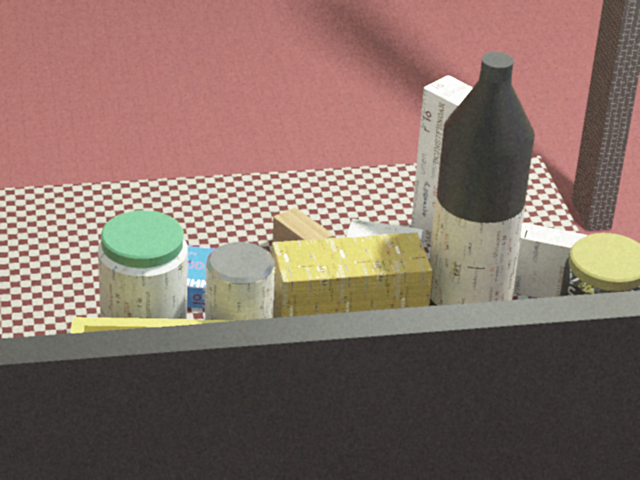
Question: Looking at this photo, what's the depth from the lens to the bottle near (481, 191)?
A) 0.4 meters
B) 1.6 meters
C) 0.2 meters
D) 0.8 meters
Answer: B) 1.6 meters

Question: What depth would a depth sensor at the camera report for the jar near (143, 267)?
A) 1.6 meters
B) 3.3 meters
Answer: A) 1.6 meters

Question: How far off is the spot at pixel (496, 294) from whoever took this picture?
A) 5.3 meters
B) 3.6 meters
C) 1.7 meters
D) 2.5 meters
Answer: C) 1.7 meters

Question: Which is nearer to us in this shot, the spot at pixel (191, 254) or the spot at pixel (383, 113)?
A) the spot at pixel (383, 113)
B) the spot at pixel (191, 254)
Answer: B) the spot at pixel (191, 254)

